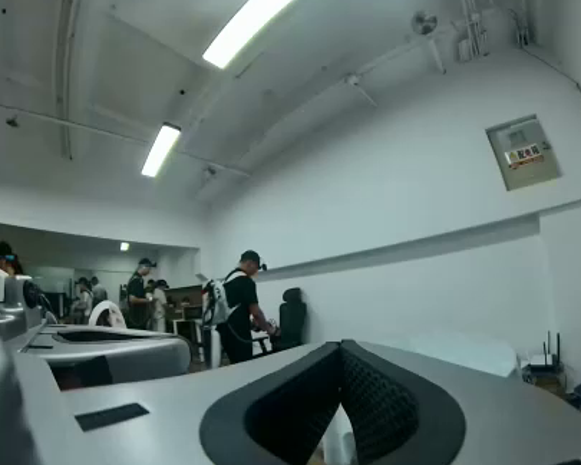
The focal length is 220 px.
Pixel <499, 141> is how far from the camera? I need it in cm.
116.4 centimeters
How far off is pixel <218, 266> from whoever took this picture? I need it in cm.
411.9 centimeters
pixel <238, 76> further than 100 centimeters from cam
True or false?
true
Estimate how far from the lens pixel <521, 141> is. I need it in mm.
1030 millimeters
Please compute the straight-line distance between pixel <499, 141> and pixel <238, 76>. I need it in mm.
2628 millimeters
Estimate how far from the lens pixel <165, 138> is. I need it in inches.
89.0 inches
